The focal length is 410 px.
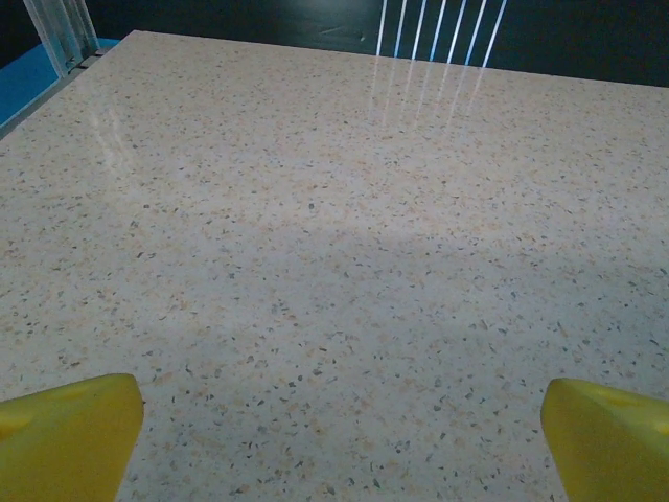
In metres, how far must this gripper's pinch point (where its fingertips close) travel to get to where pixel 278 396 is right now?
0.085

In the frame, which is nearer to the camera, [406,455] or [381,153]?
[406,455]

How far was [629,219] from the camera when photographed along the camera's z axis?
0.873ft

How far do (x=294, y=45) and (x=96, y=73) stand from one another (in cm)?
19.1

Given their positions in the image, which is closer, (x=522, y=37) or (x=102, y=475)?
(x=102, y=475)

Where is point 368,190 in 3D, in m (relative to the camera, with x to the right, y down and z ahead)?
(0.022, -0.039, 0.267)

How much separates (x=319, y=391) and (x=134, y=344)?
8.6 cm

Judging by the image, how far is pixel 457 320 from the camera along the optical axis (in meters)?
0.202

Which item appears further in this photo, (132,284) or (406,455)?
(132,284)

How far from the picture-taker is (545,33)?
1.290ft

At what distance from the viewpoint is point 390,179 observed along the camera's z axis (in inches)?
10.89

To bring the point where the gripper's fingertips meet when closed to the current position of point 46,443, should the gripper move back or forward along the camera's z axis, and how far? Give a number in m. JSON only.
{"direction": "back", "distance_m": 0.027}

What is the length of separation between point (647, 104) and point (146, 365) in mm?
475

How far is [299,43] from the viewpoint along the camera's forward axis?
1.384 feet

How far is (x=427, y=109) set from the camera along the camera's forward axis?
34.8cm

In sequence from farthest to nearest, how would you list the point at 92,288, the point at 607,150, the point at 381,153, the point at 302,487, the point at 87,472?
the point at 607,150 > the point at 381,153 > the point at 92,288 > the point at 302,487 > the point at 87,472

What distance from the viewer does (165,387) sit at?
0.554 ft

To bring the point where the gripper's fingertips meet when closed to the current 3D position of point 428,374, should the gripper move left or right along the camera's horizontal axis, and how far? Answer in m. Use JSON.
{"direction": "right", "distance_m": 0.040}

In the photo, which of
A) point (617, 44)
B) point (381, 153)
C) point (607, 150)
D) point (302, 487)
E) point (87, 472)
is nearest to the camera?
point (87, 472)

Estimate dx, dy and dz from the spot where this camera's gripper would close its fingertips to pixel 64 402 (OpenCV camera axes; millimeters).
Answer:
(-52, -6, -18)

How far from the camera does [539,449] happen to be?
162mm

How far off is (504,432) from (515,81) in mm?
354

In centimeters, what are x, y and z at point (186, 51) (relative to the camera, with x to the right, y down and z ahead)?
(-14.4, -19.4, 39.4)

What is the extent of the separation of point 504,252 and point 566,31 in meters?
0.291

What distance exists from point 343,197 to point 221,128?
11.7 cm

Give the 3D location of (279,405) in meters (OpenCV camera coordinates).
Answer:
(-0.023, 0.064, 0.167)

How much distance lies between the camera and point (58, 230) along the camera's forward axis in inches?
8.84
